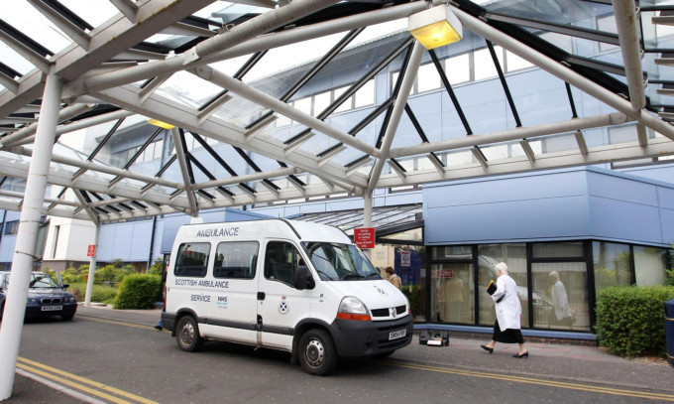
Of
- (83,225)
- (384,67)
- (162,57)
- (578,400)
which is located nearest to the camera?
(578,400)

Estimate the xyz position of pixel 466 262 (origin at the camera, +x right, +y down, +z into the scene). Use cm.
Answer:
(362, 169, 1230)

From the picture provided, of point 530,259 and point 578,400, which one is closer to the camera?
point 578,400

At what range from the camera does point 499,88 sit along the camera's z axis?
9.34 meters

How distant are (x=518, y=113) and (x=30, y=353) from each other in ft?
35.4

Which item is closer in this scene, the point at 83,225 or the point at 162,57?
the point at 162,57

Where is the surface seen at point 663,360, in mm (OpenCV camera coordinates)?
(6044, 2935, 8133)

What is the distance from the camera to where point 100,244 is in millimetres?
34500

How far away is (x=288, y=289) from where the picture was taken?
23.8ft

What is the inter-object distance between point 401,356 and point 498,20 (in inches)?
244

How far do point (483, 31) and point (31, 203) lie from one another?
693cm

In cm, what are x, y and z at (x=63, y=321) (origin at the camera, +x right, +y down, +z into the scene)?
(-837, 365, 1348)

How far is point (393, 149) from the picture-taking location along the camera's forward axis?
433 inches

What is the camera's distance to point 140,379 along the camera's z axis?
640 centimetres

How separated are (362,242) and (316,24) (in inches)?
270

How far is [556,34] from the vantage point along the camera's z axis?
23.3 ft

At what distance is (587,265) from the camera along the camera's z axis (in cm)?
1063

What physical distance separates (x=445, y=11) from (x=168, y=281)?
7.35 metres

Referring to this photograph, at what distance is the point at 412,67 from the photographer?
25.9 ft

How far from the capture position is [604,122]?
8.49 metres

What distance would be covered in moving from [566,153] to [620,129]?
1185mm

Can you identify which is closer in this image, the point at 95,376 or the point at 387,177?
the point at 95,376

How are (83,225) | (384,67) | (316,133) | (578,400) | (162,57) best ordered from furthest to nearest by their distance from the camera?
1. (83,225)
2. (316,133)
3. (384,67)
4. (162,57)
5. (578,400)
